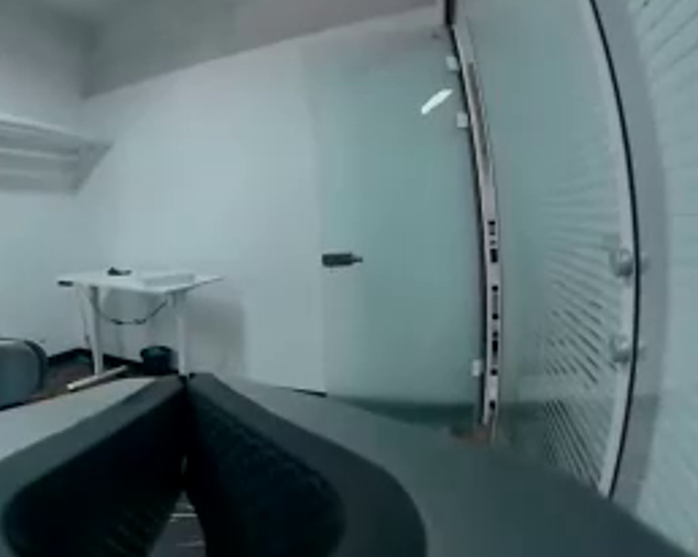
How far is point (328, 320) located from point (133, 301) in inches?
66.61

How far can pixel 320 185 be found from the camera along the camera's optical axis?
97.87 inches

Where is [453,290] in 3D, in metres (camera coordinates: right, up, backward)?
(0.587, -0.075, -2.472)

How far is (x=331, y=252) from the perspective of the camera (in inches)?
99.76

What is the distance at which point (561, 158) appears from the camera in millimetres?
735

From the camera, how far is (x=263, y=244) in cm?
273.3

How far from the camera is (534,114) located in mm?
855

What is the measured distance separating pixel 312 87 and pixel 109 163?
1.926 meters

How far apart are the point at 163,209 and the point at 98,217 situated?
0.751m

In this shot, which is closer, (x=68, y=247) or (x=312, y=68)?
(x=312, y=68)

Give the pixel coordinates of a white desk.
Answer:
[131,290]

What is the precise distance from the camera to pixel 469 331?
2.500 metres

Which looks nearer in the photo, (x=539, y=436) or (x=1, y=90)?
(x=539, y=436)

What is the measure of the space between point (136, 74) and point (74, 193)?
127.1 centimetres

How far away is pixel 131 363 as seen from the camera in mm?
3208

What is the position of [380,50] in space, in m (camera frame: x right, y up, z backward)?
(0.259, 1.338, -2.297)

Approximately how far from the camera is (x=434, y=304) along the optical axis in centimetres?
249.8

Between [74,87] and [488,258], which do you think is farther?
[74,87]
